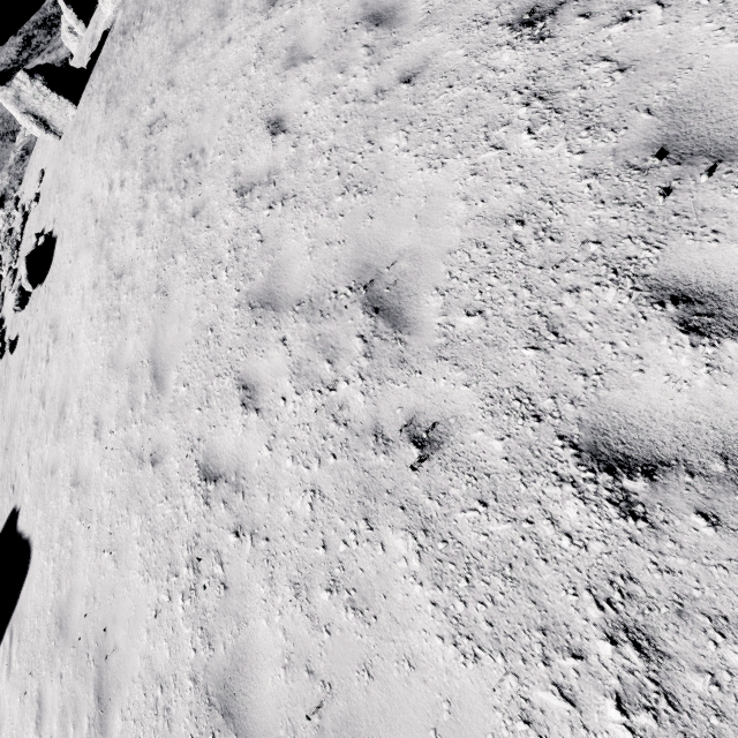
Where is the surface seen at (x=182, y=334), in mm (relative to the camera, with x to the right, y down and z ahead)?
(-2851, -521, 5648)

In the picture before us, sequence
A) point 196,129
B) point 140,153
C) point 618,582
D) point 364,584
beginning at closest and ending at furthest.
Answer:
point 618,582, point 364,584, point 196,129, point 140,153

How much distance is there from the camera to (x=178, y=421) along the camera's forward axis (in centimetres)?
512

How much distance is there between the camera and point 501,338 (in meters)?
2.95

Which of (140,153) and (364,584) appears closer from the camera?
(364,584)

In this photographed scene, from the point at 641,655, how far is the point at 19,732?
8834 millimetres

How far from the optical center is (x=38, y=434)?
866 cm

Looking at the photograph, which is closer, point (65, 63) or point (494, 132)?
point (494, 132)

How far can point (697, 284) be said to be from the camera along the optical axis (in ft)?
7.77

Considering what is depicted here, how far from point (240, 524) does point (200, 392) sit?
1927 mm

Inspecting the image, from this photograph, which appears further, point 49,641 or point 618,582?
point 49,641

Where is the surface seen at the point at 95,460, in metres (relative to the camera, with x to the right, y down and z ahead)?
(-4.72, 1.58, 6.36)

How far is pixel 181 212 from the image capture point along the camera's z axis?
22.2ft

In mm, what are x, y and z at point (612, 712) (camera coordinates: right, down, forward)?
(1370, 1927, 2072)

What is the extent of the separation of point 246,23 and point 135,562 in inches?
382

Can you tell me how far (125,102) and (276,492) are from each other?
13.6 metres

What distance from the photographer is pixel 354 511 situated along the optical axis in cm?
325

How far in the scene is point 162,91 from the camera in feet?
30.4

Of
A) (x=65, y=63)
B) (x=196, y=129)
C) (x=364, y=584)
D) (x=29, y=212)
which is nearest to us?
(x=364, y=584)

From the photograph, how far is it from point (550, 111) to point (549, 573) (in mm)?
3707

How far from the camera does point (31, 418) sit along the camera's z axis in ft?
30.6

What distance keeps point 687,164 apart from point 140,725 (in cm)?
728

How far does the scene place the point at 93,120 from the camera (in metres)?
13.1
